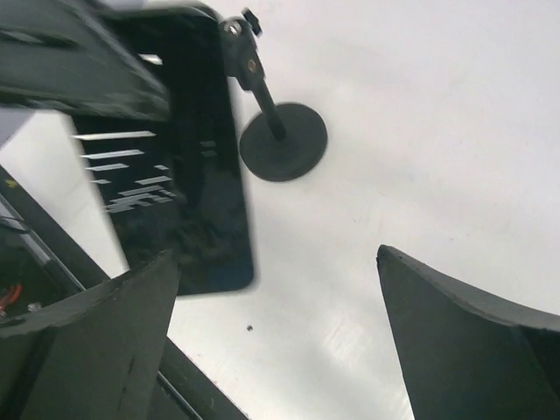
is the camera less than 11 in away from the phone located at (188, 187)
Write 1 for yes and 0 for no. 1
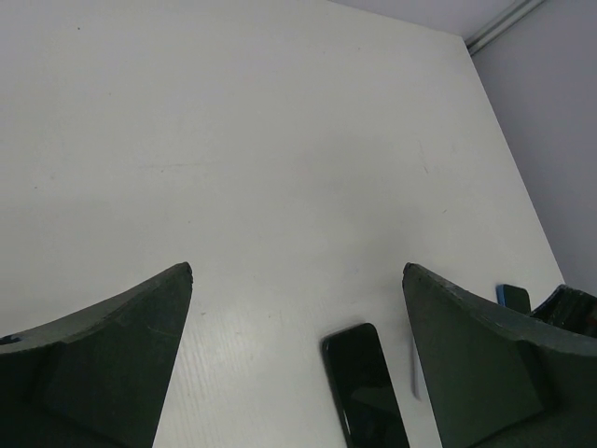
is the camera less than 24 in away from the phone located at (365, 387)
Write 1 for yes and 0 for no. 1
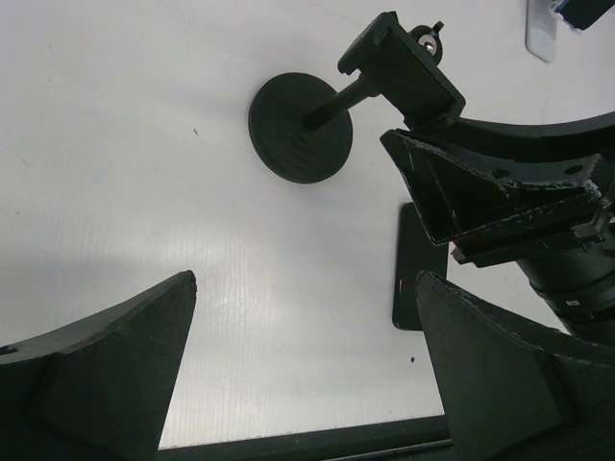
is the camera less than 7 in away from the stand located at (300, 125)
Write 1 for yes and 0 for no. 0
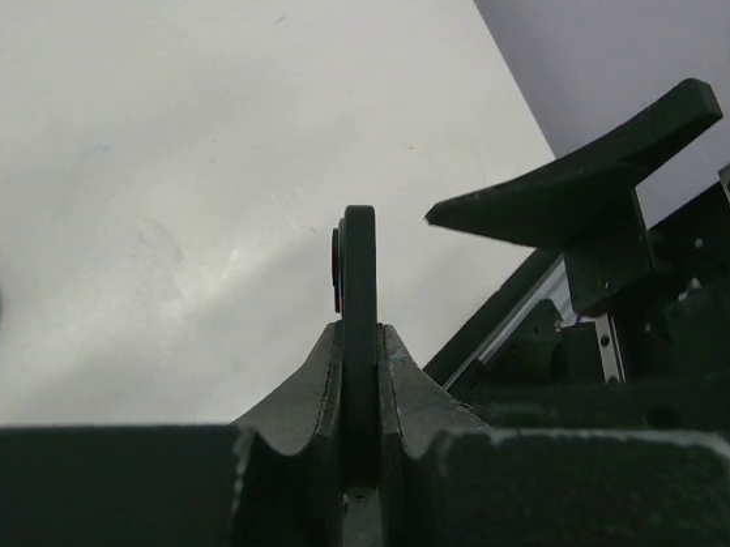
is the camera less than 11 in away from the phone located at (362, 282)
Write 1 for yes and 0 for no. 1
